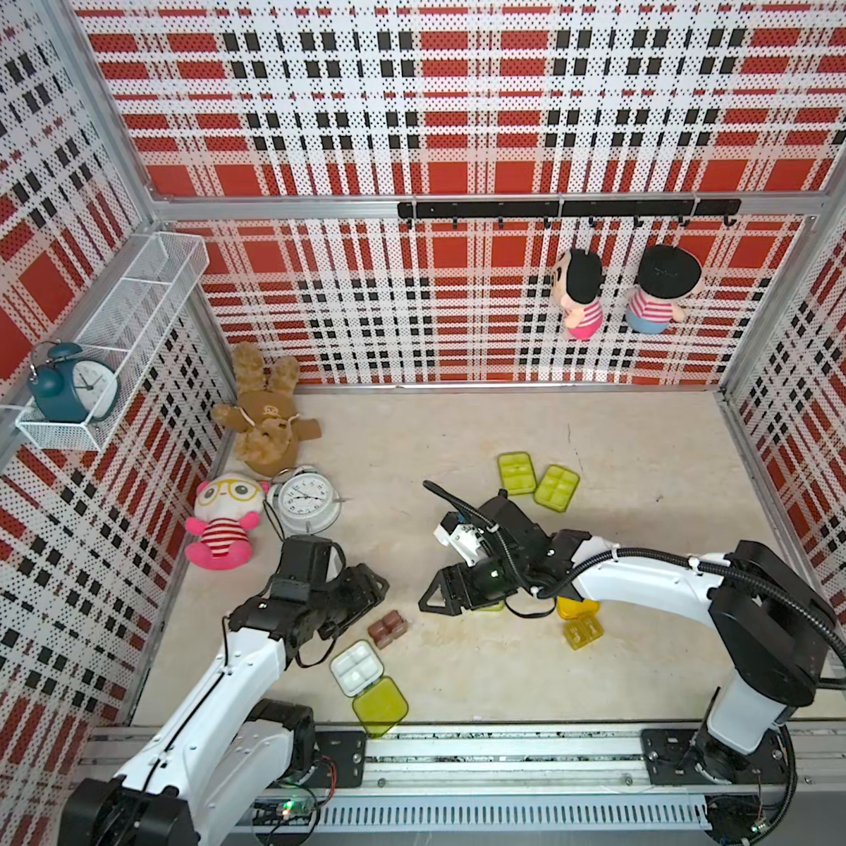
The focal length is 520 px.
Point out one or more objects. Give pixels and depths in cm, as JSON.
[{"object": "green pillbox white tray", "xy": [555, 491], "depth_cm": 103.3}, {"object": "small yellow transparent pillbox", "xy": [579, 634], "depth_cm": 85.1}, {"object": "open green pillbox front", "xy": [379, 708], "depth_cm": 80.4}, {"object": "blue dressed hanging doll", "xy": [666, 273], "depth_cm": 93.9}, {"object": "pink dressed hanging doll", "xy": [578, 279], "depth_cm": 99.0}, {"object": "brown teddy bear", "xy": [266, 419], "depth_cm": 104.3}]
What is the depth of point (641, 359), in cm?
124.1
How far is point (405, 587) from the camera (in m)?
0.910
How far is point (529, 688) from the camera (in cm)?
82.1
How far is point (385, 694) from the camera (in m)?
0.813
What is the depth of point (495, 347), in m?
1.220
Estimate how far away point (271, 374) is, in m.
1.183
